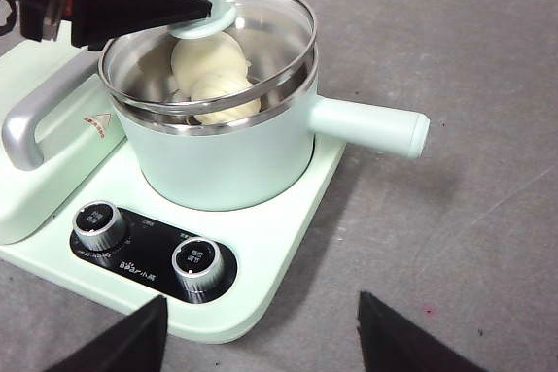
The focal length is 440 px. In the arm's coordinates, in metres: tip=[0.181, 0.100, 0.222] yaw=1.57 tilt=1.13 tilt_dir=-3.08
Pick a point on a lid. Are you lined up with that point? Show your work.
Lid: pixel (202, 27)
Going straight down, the gripper lands: below the picture
Error right in the picture ≈ -0.043 m
Error up in the picture ≈ 0.221 m
Picture right, in the arm's axes = (cos(yaw), sin(yaw)) = (cos(1.57), sin(1.57)) = (0.001, 1.000)
Picture up, in the arm's axes = (-sin(yaw), cos(yaw)) = (-1.000, 0.001)
Move = error right × picture right + error up × picture up = -0.043 × (0.001, 1.000) + 0.221 × (-1.000, 0.001) = (-0.221, -0.043) m
New position = tip + move = (0.181, 0.100) + (-0.221, -0.043) = (-0.040, 0.057) m
Distance to move = √((-0.221)² + (-0.043)²) = 0.225 m
Lined up (within 0.02 m)? 0.225 ≥ 0.02, so no
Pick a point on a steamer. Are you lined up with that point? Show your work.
Steamer: pixel (225, 137)
Going straight down, the gripper lands: below the picture
Error right in the picture ≈ -0.033 m
Error up in the picture ≈ 0.160 m
Picture right, in the arm's axes = (cos(yaw), sin(yaw)) = (cos(1.57), sin(1.57)) = (0.001, 1.000)
Picture up, in the arm's axes = (-sin(yaw), cos(yaw)) = (-1.000, 0.001)
Move = error right × picture right + error up × picture up = -0.033 × (0.001, 1.000) + 0.160 × (-1.000, 0.001) = (-0.160, -0.033) m
New position = tip + move = (0.181, 0.100) + (-0.160, -0.033) = (0.021, 0.067) m
Distance to move = √((-0.160)² + (-0.033)²) = 0.163 m
Lined up (within 0.02 m)? 0.163 ≥ 0.02, so no
